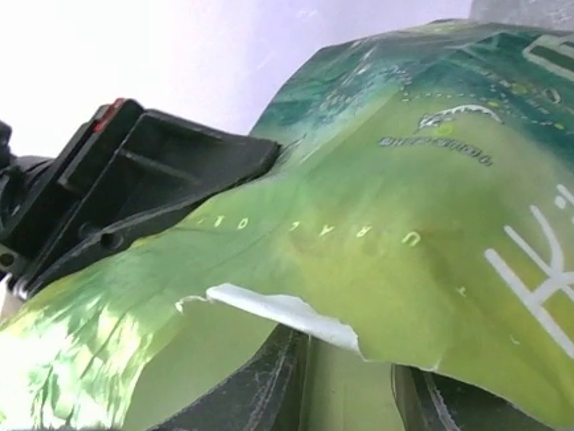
Can you tell how far the spot at (485, 272) is from the camera? Roughly 11.5 centimetres.
whats closer to the camera the spot at (39, 98) or the spot at (389, 378) The nearer one is the spot at (389, 378).
From the camera's point of view, how much farther is the spot at (134, 116) than the spot at (251, 418)? Roughly 19.8 centimetres.
